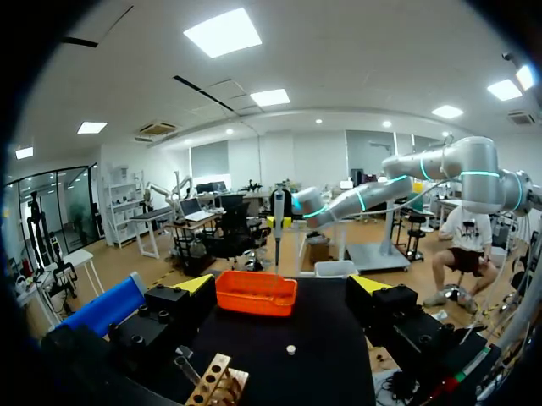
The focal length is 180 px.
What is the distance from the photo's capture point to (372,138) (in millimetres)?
4676

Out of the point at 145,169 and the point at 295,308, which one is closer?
the point at 295,308

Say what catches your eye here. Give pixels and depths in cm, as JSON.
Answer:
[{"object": "stopper", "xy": [291, 348], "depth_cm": 36.9}, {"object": "pipette", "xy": [277, 224], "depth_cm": 47.0}, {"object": "bin", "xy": [255, 291], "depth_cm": 67.0}]

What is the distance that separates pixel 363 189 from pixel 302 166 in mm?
4645

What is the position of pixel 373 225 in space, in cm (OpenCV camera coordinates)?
(220.5, 32.3, 380.7)

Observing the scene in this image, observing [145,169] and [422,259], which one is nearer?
[422,259]

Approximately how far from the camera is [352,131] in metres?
4.754

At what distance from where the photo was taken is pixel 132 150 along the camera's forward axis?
3495mm

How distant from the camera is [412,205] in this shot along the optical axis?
2073 mm

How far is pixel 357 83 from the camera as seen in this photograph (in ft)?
6.703

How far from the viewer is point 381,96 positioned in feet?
7.708

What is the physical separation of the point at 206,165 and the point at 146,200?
3790 millimetres

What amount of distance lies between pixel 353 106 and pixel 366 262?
3.072 m

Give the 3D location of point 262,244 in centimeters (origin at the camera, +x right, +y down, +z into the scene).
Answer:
(-22.6, 42.6, 227.2)

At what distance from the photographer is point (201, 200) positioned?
17.289 ft

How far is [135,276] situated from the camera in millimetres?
290

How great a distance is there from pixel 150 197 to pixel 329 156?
4600mm

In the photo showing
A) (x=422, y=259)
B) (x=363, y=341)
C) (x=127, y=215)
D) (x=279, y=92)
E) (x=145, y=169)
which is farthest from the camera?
(x=145, y=169)
